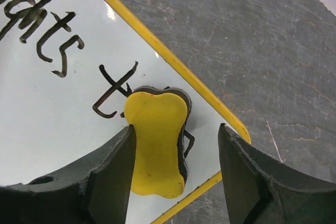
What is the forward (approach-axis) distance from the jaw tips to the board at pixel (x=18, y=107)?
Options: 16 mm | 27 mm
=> 27 mm
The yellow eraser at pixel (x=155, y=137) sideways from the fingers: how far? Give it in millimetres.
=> left by 13 mm
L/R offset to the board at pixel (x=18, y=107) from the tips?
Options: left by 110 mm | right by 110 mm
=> left by 110 mm
